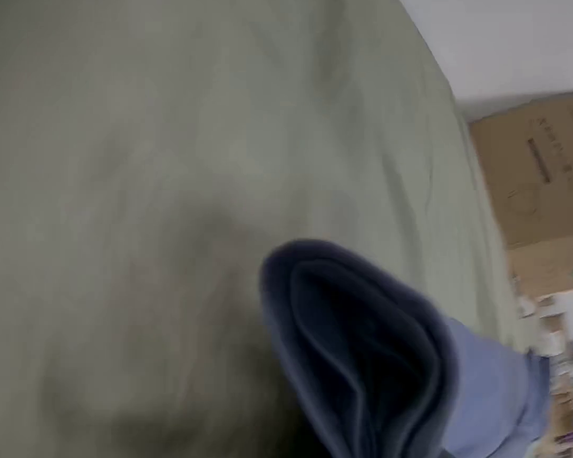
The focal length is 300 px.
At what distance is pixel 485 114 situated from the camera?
3.189 feet

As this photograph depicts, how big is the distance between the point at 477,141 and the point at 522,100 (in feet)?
0.893

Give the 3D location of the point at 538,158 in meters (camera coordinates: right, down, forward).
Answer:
(0.801, -0.287, 0.745)

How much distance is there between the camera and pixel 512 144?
844 mm

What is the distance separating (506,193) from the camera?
782mm

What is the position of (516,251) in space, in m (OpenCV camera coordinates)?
(0.661, 0.037, 0.695)

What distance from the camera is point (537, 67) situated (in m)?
0.723

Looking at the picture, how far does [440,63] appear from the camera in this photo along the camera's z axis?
2.813ft

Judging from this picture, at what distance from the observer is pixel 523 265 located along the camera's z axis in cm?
75.1

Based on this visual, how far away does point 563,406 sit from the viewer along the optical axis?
98.7cm

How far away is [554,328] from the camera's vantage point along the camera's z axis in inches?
46.89

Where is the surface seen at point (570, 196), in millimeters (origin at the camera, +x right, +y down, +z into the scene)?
(819, -153, 616)

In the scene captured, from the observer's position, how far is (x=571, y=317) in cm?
170.4
